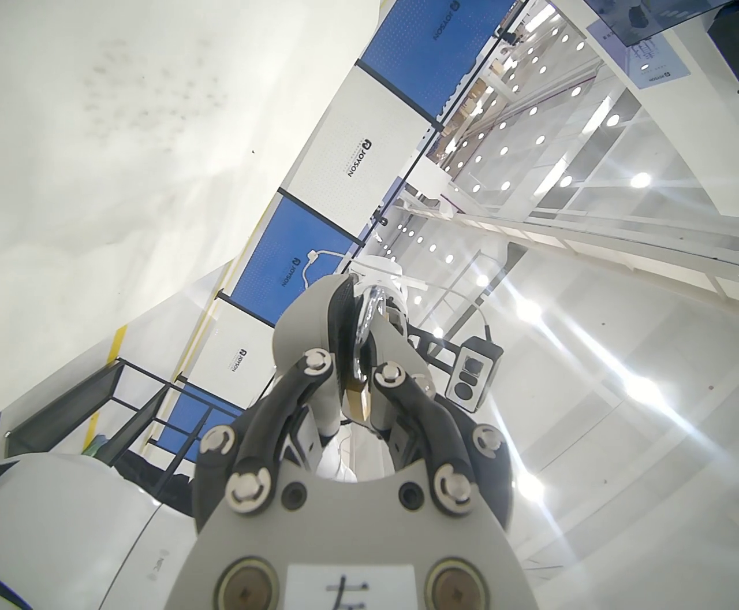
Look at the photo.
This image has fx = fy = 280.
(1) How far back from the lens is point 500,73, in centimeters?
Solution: 837.0 cm.
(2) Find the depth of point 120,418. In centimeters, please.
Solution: 275.1 cm.
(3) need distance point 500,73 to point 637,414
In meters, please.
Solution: 10.379 m.
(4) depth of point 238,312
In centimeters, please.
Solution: 377.8 cm.
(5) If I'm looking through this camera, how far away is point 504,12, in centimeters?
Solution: 240.8 cm.
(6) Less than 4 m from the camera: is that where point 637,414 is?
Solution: No.
